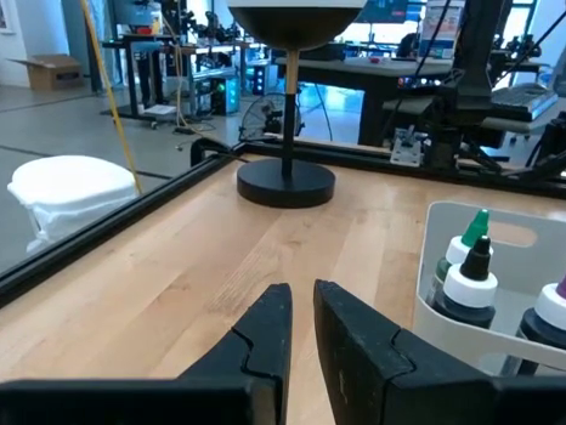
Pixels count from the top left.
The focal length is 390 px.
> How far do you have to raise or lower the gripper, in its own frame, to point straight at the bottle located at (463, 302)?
The gripper should go 2.7 inches down.
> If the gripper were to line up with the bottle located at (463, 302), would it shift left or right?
Right!
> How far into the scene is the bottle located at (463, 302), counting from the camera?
Estimated at 9.1 inches.
